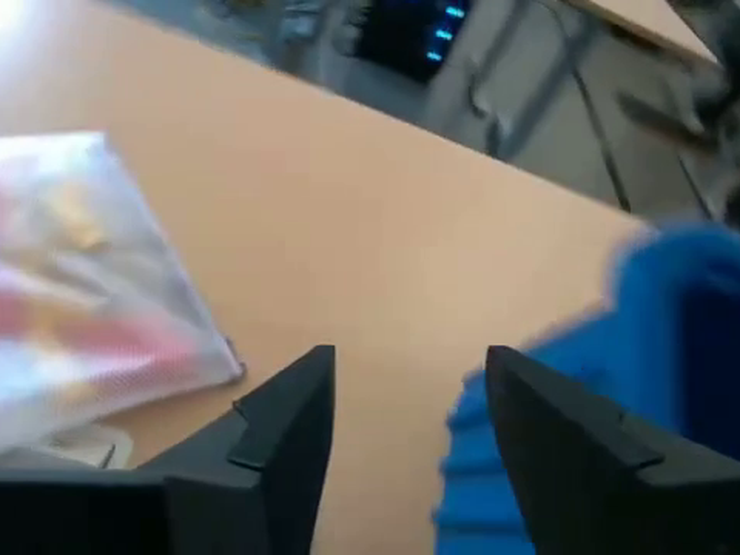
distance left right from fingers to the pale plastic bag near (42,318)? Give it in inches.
left by 10.1 in
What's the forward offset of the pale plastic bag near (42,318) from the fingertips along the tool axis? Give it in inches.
roughly 9.8 in
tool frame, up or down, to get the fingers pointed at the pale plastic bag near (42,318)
down
